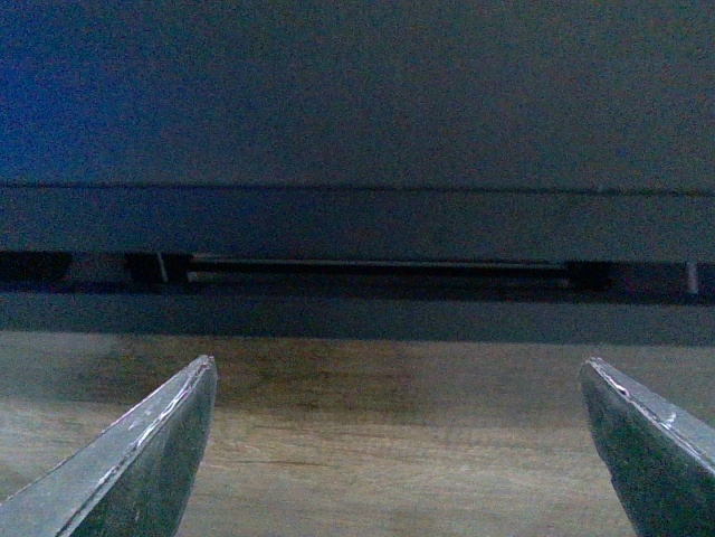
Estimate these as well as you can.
As the crow flies, the surface at (137, 468) to the surface at (171, 383) is 0.8 inches.
The depth of the surface at (162, 517) is 3.1 inches.
The vector from the surface at (30, 502) to the surface at (51, 495) has a length of 0.1 inches.
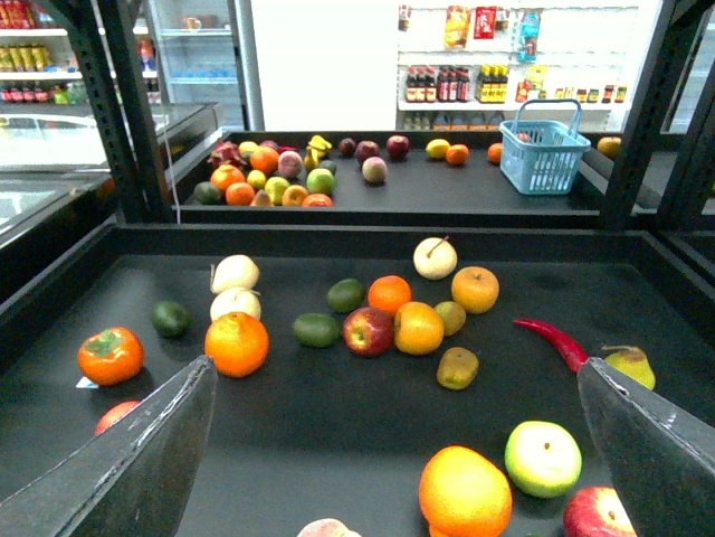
As the crow flies, the green apple at (542, 457) to the big orange fruit at (237, 342) is 17.2 inches.
The depth of the red chili at (553, 339) is 30.3 inches.
The vector from the small blue basket at (544, 156) to the red chili at (553, 339) has a length of 33.2 inches.
